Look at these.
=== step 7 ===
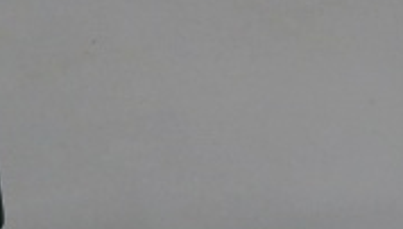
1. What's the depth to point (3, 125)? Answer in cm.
19.1 centimetres
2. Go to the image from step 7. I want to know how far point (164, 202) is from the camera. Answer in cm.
17.8 centimetres
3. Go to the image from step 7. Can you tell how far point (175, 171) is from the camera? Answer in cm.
18.9 centimetres
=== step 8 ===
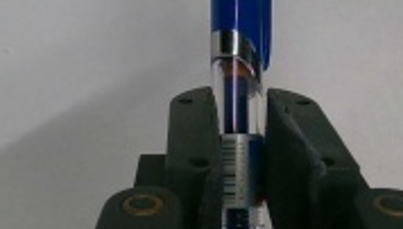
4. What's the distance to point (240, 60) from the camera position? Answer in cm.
9.7 centimetres
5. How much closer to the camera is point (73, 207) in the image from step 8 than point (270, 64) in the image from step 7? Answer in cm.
11.0 centimetres
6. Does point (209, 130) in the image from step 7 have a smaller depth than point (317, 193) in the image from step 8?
no
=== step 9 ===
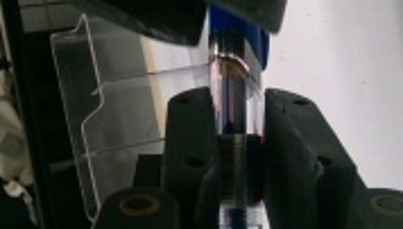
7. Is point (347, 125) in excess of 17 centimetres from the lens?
yes
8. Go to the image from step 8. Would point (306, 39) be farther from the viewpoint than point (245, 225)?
yes
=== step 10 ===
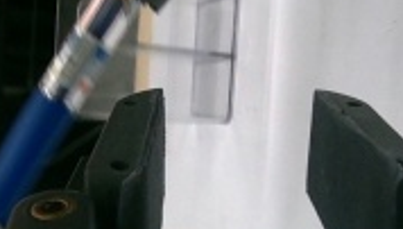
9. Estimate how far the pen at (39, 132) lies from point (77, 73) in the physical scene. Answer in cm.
2.0 centimetres
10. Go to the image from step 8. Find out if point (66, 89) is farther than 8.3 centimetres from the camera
yes
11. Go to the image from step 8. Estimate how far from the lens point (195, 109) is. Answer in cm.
9.8 centimetres
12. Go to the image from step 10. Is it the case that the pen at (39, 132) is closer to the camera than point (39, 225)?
no
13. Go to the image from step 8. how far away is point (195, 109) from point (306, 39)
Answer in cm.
7.9 centimetres
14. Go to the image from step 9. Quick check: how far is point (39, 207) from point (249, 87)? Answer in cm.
125.7 centimetres
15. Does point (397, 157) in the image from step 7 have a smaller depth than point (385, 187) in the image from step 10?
no
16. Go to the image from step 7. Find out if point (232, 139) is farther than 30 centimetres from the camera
no
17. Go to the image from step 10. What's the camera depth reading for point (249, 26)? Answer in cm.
30.5 centimetres
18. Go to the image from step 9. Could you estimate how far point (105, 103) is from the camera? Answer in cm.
29.7 centimetres
